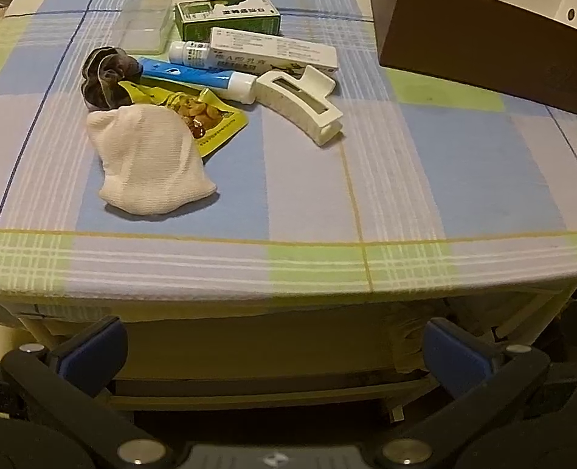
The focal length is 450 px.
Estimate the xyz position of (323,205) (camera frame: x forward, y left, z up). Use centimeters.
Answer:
(36.5, -2.8, 2.3)

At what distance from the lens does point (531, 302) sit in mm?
525

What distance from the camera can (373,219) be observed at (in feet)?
1.19

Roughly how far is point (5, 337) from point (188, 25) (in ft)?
1.54

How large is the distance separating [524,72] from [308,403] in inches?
26.52

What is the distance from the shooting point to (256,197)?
1.182 feet

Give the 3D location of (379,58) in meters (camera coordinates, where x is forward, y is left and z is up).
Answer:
(0.492, -0.106, 0.203)

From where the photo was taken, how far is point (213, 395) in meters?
0.72

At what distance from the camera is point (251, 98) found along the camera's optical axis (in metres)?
0.41

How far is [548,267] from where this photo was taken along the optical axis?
359 mm

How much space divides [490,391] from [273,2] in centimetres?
57.9

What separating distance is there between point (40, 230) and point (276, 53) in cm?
26.3

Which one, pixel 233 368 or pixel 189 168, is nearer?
pixel 189 168

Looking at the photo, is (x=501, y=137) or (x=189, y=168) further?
(x=501, y=137)

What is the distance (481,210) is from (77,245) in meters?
0.34

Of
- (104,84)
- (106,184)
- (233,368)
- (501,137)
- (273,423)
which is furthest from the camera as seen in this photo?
(273,423)

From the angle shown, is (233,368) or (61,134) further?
(233,368)

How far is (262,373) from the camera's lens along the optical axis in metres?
0.70

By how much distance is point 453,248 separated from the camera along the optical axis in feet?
1.17

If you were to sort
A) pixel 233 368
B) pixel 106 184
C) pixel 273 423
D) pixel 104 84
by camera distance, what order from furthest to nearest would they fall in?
1. pixel 273 423
2. pixel 233 368
3. pixel 104 84
4. pixel 106 184

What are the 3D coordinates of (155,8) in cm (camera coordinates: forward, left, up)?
(48.5, 16.0, 27.3)

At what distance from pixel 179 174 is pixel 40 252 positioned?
122 mm

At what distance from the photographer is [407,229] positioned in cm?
36.2
